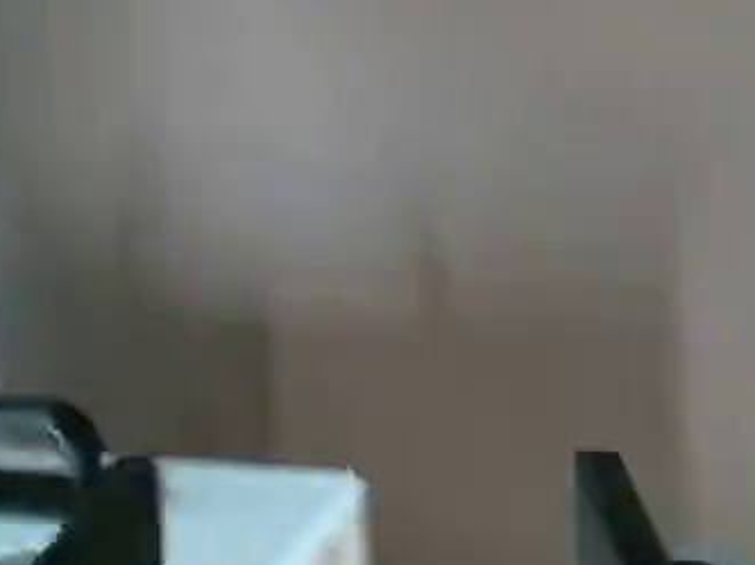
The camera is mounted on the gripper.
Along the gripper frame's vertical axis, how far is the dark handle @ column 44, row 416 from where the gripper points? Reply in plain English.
Move the gripper 0.051 m down.
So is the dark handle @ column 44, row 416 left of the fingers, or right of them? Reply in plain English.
Left, I think.
